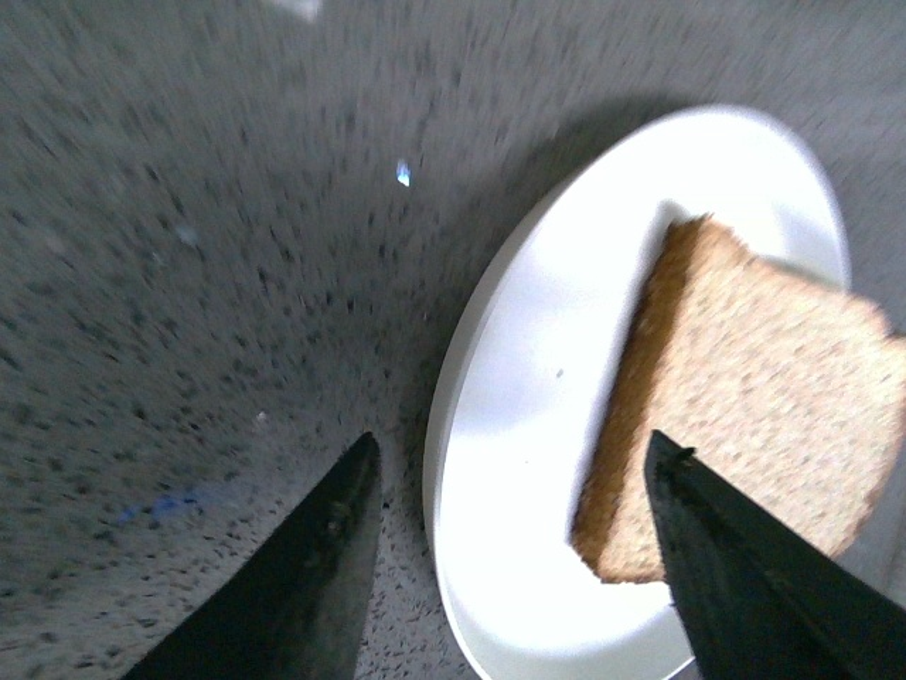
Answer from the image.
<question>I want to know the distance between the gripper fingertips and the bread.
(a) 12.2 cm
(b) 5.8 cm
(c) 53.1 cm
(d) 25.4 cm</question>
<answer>(a) 12.2 cm</answer>
